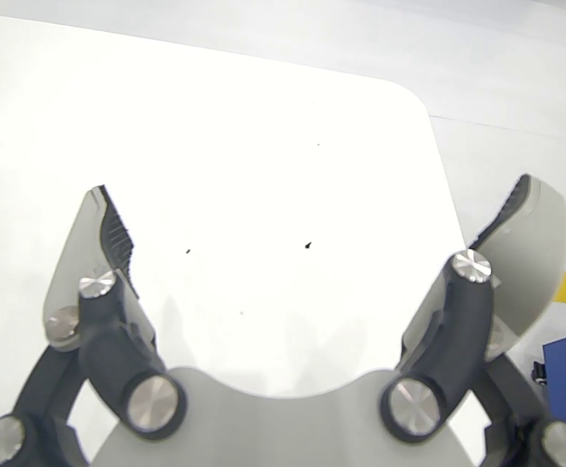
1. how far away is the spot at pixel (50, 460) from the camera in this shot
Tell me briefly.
Approximately 7.2cm.
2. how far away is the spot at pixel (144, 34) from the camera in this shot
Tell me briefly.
Approximately 131.6cm.
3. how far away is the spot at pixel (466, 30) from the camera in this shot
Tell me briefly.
Approximately 171.5cm.
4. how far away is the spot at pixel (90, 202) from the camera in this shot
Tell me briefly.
Approximately 10.4cm.
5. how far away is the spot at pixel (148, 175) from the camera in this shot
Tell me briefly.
Approximately 29.5cm.
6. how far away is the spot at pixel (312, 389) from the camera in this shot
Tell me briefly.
Approximately 23.7cm.
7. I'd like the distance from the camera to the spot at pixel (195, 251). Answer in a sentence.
I'd say 27.0cm.
